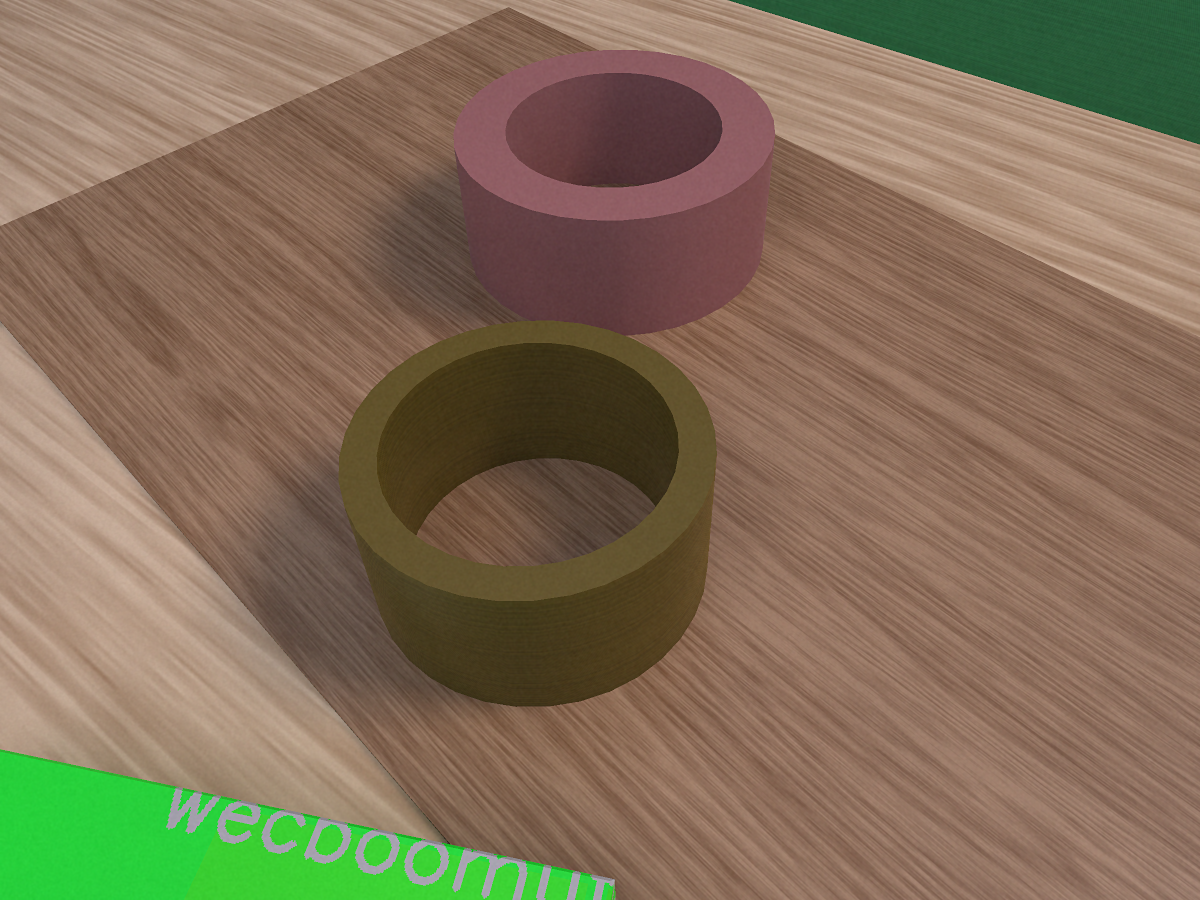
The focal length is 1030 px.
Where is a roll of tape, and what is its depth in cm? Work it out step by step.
Location: (520, 417)
Edges: (528, 321), (528, 706)
Apparent span = 706 − 321 = 385 px
Physical span ≈ 10.5 cm
Distance from the camera = focal length × physical span ÷ apparent span = 1030 × 10.5 ÷ 385 = 28.1 cm
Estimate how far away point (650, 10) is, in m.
0.528
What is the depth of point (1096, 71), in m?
0.717
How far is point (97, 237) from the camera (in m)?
0.405
